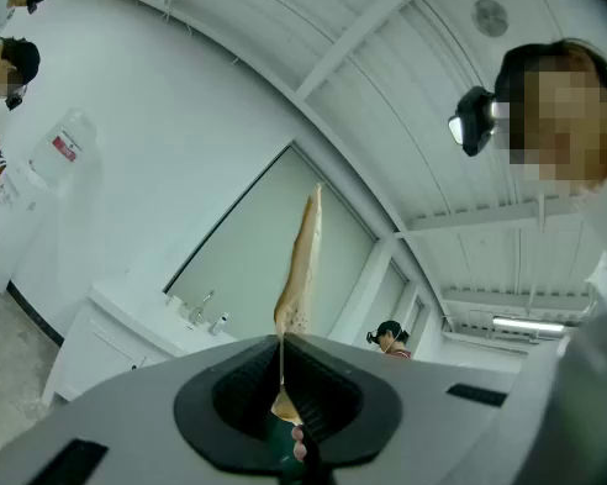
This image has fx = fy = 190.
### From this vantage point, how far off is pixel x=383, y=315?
About 2500 millimeters.

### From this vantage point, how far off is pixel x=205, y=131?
About 1136 millimeters.

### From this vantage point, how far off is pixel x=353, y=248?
About 2178 millimeters.

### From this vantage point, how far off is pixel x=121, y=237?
About 806 millimeters.

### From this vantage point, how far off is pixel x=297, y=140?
About 1719 millimeters.

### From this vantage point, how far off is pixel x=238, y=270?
About 1372 millimeters.

